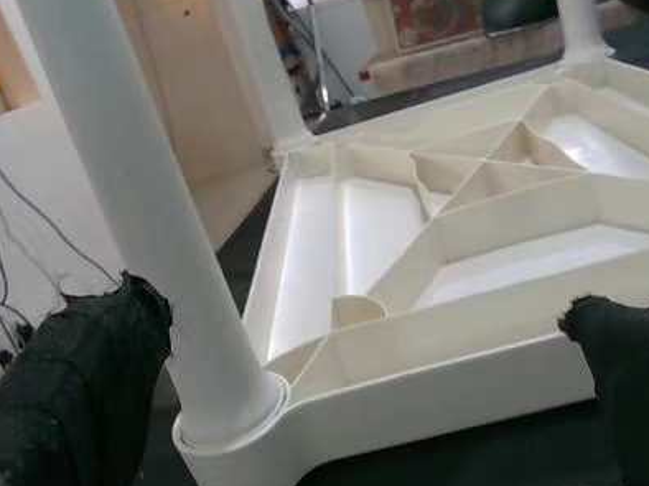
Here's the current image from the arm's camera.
[INFO] 3D dist the point at (463, 376) to the point at (379, 2): 45.0 in
[INFO] distant one of the point at (127, 81), the point at (445, 5): the point at (445, 5)
[INFO] the point at (445, 5) to the point at (409, 467) straight line: 44.1 in
[INFO] the point at (409, 467) depth: 10.7 in
[INFO] the point at (463, 376) distance to camera: 10.3 in
[INFO] camera depth of the point at (373, 185): 23.8 in
